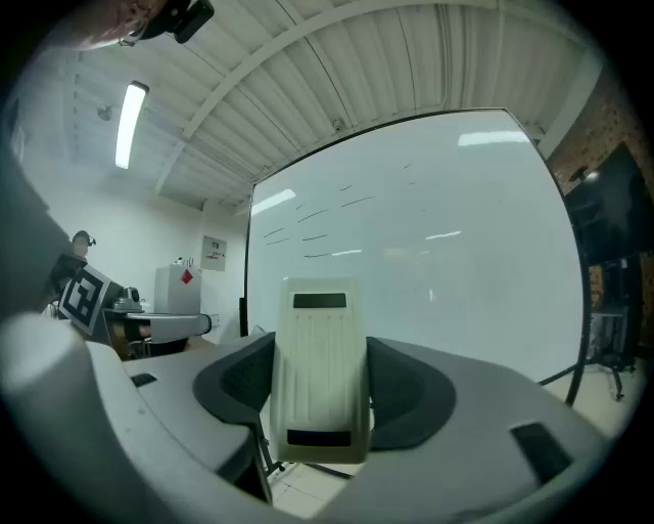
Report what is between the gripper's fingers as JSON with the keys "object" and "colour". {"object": "rectangular ribbed block that looks like a whiteboard eraser", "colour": "cream"}
Estimate how far from the lens the cream eraser at [320, 369] is. [centimetres] 7.5 centimetres
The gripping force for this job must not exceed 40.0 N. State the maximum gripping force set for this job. The maximum gripping force is 40.0 N.
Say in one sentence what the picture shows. The picture shows a gripper with a cream rectangular object between its dark fingers, facing a large whiteboard in a white-ceilinged room.
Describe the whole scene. A wide-angle view looks past a gripper toward a large whiteboard with a few short dark marks on it, and a pale, ribbed rectangular object sits between the gripper's dark fingers. The room has a white corrugated ceiling with a bright strip light, and a dark screen on a stand is at the right. At the left are a black-and-white square marker pattern and a pale cabinet with a red diamond label.
